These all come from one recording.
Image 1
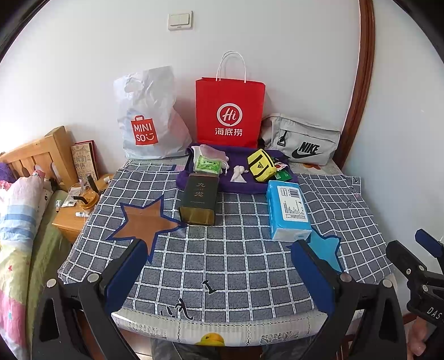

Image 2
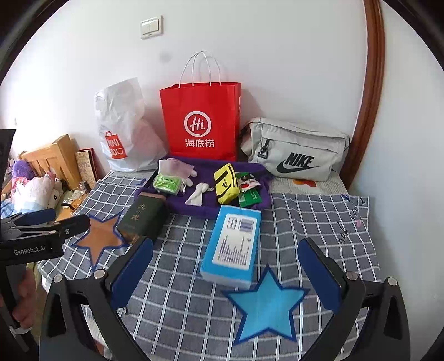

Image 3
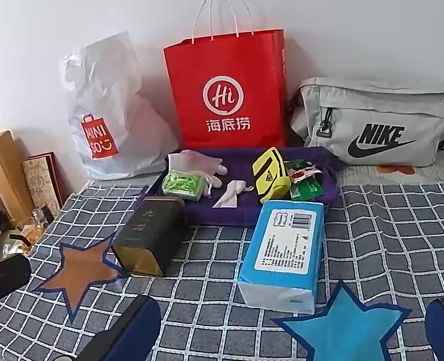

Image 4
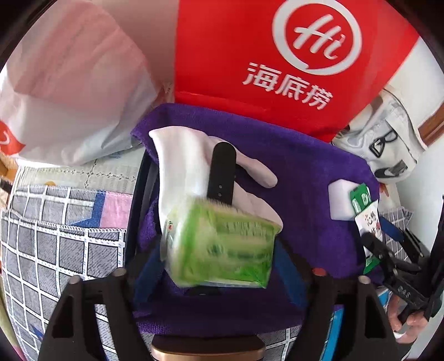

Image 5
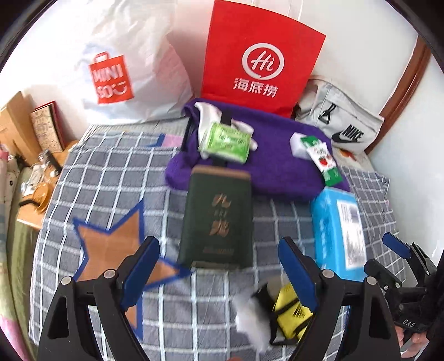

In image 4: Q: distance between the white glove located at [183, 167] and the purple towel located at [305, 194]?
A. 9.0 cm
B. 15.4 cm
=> B
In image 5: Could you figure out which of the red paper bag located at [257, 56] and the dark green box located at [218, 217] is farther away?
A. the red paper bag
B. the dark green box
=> A
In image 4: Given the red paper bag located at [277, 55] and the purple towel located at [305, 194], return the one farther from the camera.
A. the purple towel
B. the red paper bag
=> A
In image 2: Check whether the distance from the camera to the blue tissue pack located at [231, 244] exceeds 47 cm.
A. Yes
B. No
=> B
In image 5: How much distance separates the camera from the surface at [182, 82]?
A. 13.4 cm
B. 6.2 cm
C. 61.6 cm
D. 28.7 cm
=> D
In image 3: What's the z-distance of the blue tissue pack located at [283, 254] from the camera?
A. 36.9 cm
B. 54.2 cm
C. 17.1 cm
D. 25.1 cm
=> A
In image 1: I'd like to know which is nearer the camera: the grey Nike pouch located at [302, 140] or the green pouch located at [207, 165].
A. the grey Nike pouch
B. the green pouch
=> B
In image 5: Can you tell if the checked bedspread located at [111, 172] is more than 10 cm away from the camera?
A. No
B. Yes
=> B
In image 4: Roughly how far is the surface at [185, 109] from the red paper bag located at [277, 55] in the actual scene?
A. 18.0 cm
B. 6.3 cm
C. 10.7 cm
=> C
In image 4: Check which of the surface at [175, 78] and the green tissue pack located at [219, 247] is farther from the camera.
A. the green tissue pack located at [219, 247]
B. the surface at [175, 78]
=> B
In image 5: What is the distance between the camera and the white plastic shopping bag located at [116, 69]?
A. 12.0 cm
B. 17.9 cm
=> B
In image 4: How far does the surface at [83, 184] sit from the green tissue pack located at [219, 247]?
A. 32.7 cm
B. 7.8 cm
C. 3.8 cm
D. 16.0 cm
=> D
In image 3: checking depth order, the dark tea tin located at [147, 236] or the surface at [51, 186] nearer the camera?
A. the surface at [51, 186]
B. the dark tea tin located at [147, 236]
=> B
